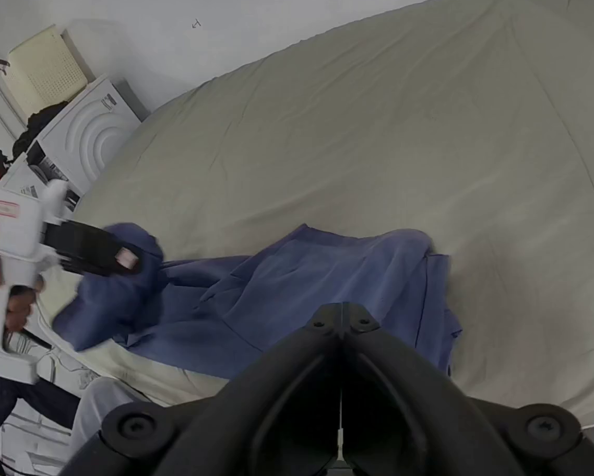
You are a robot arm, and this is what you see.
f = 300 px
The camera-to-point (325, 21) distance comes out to 958mm.
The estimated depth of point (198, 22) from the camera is 1062mm.
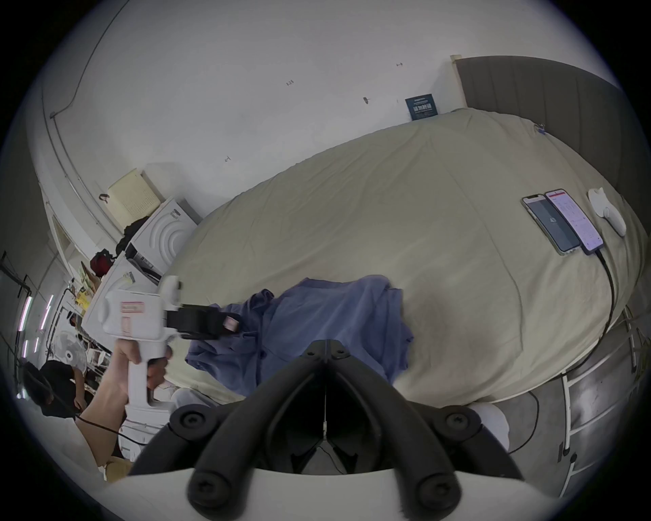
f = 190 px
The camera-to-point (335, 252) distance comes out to 377mm.
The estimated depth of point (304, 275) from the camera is 376mm.
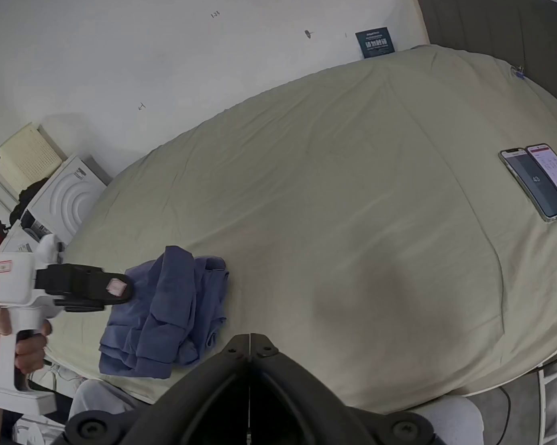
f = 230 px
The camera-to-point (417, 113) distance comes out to 395mm.
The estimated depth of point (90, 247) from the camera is 654mm.
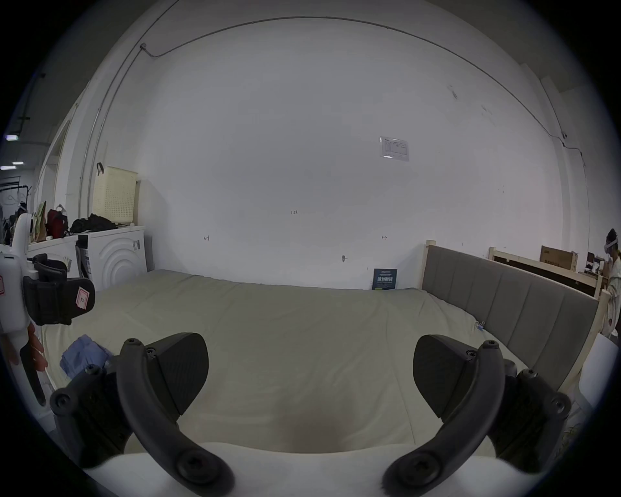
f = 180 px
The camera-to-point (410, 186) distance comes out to 1134mm.
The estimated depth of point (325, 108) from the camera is 1064mm.
